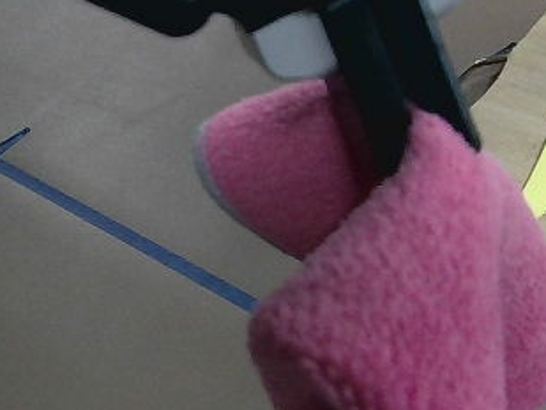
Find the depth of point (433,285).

Approx. 15.7 cm

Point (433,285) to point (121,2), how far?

Approx. 7.8 cm

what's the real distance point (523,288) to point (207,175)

Approx. 7.3 cm

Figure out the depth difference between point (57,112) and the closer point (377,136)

Approx. 42.0 cm

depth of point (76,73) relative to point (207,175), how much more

Approx. 42.1 cm

